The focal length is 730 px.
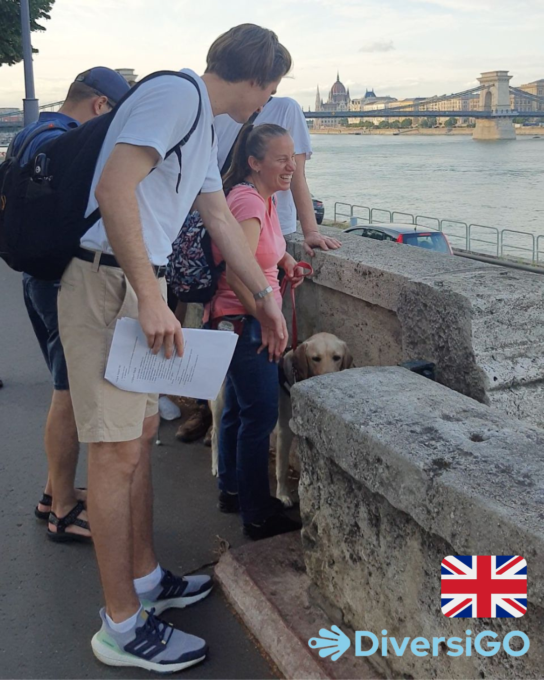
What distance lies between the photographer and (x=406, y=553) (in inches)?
72.6

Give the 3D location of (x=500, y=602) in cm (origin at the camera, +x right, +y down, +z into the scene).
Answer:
(49, 56, 155)

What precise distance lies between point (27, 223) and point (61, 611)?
4.46 ft

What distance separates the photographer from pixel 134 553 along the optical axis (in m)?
2.51

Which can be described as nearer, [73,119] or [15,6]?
[73,119]

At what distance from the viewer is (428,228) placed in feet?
61.3

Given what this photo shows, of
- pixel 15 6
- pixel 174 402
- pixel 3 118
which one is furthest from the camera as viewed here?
pixel 3 118

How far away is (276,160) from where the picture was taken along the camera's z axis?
280 centimetres

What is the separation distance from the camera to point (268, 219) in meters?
2.85

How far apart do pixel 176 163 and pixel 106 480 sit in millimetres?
949

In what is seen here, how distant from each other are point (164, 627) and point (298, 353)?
4.22 ft

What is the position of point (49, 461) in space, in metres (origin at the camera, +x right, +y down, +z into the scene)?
(-0.93, 0.51, 3.06)

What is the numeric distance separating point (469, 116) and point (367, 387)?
76.6m

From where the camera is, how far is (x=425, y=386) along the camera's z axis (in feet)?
7.42

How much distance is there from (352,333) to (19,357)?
11.4 feet

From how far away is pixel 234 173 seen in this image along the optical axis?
9.49 ft

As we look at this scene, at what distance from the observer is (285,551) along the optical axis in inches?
107

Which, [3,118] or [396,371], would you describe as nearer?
[396,371]

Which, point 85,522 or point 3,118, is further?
point 3,118

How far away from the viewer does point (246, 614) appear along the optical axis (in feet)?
8.07

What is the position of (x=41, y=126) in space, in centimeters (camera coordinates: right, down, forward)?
(-79, -73, 250)

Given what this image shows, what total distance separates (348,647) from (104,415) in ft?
3.27

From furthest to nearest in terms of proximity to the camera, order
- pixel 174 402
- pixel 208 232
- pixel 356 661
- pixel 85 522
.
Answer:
pixel 174 402, pixel 85 522, pixel 208 232, pixel 356 661
